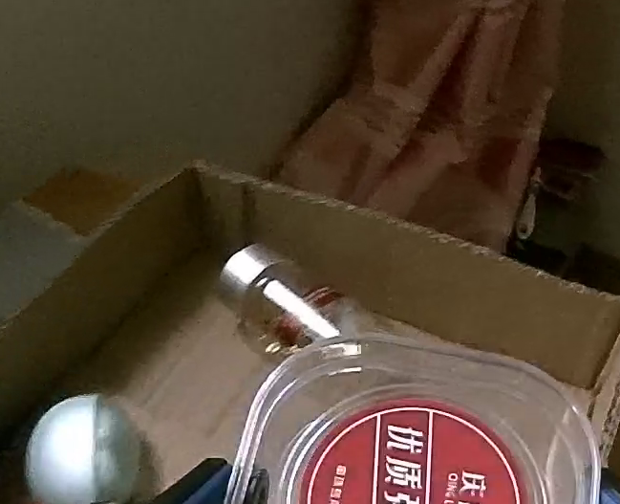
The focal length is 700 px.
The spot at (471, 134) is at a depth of eighty-five centimetres.
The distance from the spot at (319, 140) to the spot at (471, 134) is nineteen centimetres.
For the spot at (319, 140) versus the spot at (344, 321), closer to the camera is the spot at (344, 321).
